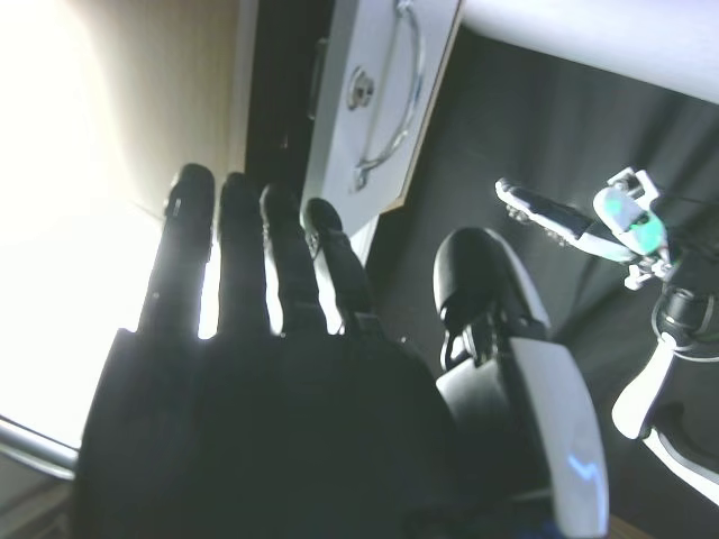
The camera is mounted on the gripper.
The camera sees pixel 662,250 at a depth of 0.467 meters.
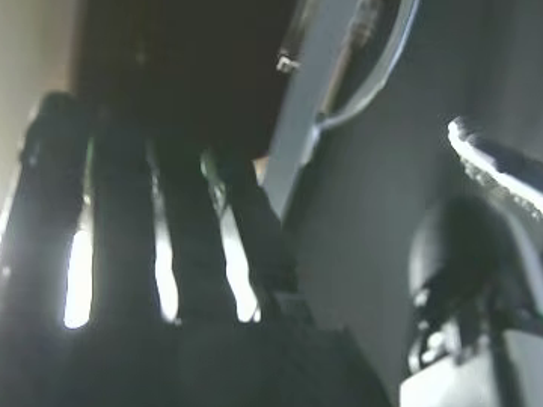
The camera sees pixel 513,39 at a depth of 0.945 meters.
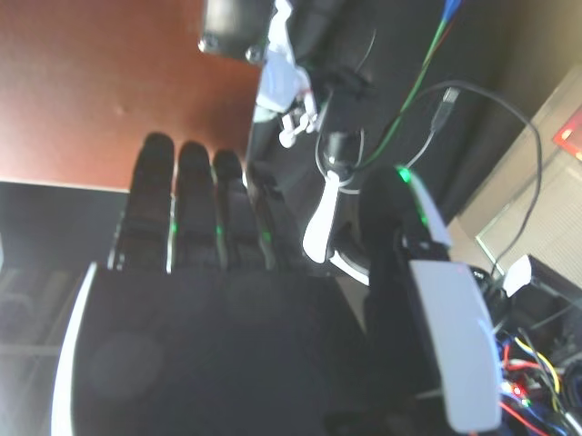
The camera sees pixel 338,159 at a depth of 0.440 meters.
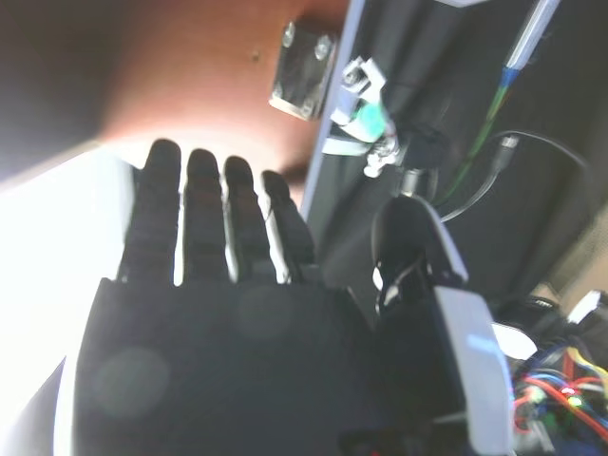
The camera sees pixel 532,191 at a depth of 0.985 meters.
